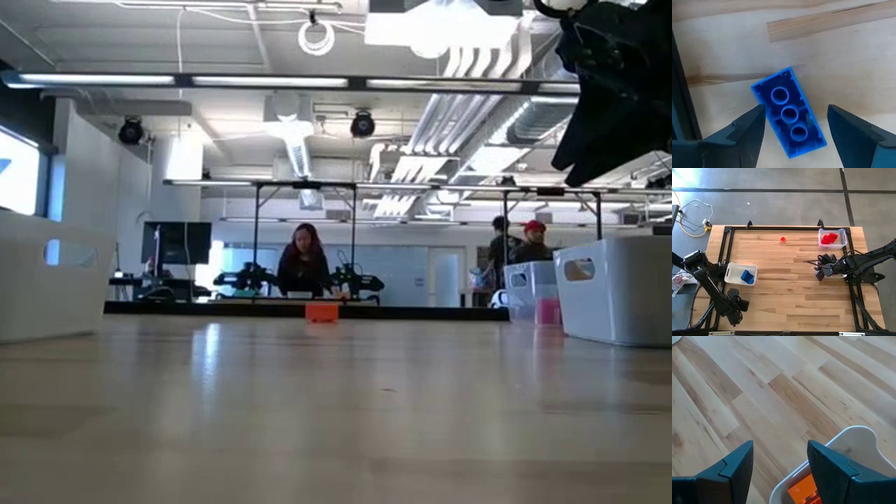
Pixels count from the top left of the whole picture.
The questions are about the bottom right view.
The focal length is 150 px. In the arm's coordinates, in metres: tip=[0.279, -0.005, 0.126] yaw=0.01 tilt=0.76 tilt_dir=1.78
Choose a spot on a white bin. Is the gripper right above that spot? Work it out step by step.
White bin: at (858, 441)
Where the gripper would land: (791, 465)
Offset right in the picture: about 0.087 m
Offset up in the picture: about 0.023 m
Picture right, in the arm's axes = (cos(yaw), sin(yaw)) = (cos(0.01), sin(0.01)) = (1.000, 0.010)
Picture up, in the arm's axes = (-sin(yaw), cos(yaw)) = (-0.010, 1.000)
Move = offset right * picture right + offset up * picture up = 0.087 * (1.000, 0.010) + 0.023 * (-0.010, 1.000) = (0.087, 0.024) m
Target = tip + move = (0.279, -0.005) + (0.087, 0.024) = (0.366, 0.019) m
Distance to move = sqrt(0.087^2 + 0.024^2) = 0.090 m
Lined up (within 0.02 m)? 0.090 >= 0.02, so no
